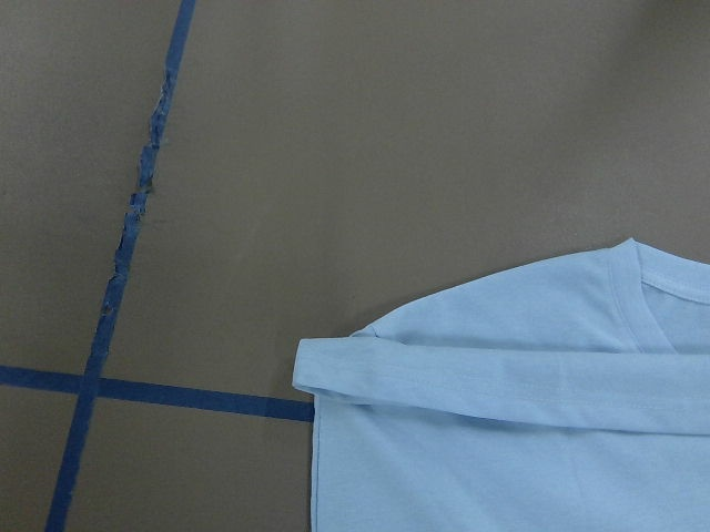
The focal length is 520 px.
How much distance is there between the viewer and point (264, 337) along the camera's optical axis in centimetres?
28.6

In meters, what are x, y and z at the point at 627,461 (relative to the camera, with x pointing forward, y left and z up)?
(0.266, -0.141, -0.100)

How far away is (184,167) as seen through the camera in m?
0.32

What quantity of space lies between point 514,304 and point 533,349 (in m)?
0.03

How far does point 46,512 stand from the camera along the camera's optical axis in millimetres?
260

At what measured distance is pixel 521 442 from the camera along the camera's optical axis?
0.27 metres

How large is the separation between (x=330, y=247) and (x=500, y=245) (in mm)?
101

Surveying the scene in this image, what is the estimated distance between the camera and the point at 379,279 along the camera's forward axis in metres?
0.30

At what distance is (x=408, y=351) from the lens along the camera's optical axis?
0.887 ft

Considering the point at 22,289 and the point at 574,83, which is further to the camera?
the point at 574,83

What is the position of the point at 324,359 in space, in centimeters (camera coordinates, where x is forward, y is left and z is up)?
(26.9, 1.6, -4.7)

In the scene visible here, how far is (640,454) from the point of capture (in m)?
0.27

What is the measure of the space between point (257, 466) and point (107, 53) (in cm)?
27.7

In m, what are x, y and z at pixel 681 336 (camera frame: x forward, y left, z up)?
(0.283, -0.179, -0.037)

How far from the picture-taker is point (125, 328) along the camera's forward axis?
286mm

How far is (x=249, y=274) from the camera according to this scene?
11.66 inches

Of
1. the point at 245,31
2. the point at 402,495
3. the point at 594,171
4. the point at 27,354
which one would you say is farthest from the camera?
the point at 245,31

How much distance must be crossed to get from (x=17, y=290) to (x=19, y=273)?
1.0cm

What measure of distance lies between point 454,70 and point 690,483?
27.5 centimetres

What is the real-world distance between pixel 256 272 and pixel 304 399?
7.7 cm

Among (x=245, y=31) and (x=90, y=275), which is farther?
(x=245, y=31)

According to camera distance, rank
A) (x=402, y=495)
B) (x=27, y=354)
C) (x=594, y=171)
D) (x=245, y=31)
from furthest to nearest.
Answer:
(x=245, y=31) > (x=594, y=171) > (x=27, y=354) > (x=402, y=495)

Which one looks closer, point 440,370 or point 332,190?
point 440,370
